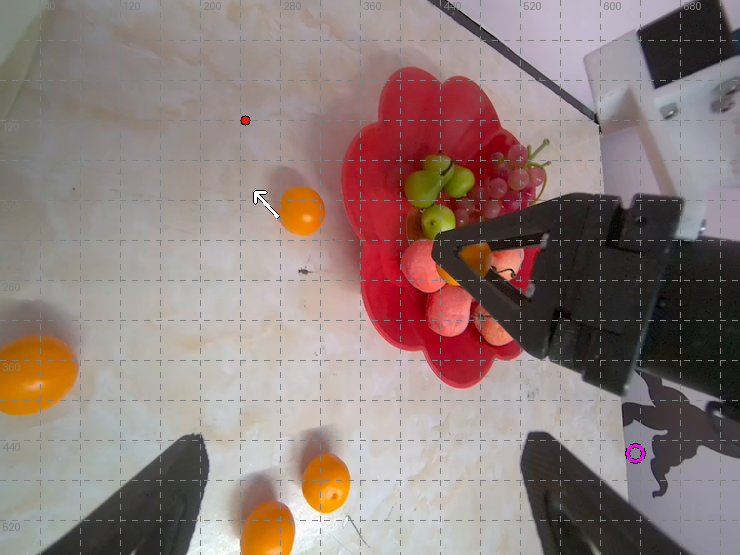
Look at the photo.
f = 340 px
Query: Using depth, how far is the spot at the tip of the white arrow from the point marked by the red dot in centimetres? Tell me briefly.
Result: It comes to 4.9cm.
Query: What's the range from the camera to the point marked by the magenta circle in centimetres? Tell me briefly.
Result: 61.1cm from the camera.
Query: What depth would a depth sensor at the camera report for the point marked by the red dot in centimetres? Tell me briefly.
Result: Somewhere near 23.3cm.
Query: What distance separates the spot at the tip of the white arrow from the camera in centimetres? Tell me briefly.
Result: Estimated at 23.5cm.
